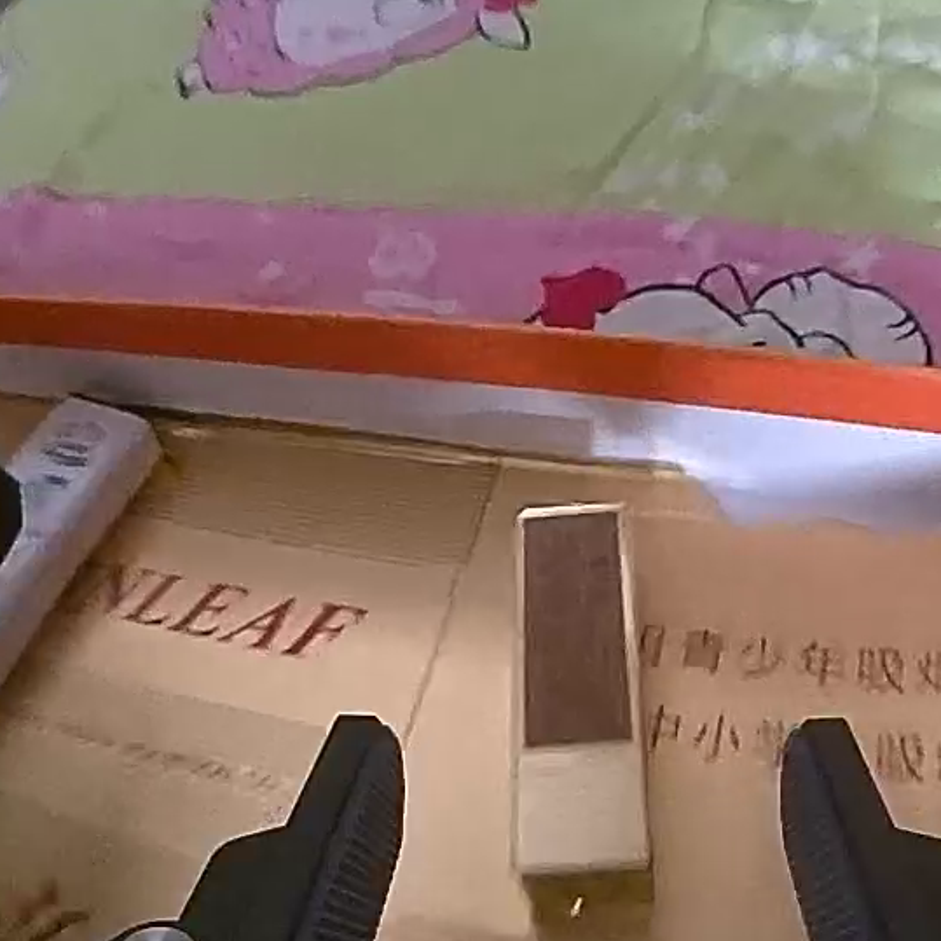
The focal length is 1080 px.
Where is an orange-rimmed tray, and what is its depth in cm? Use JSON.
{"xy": [482, 341], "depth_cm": 17.5}
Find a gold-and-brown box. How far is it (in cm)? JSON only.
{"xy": [573, 690], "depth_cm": 14.8}
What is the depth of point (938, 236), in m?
0.224
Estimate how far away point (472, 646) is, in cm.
17.1
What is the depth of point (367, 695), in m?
0.167
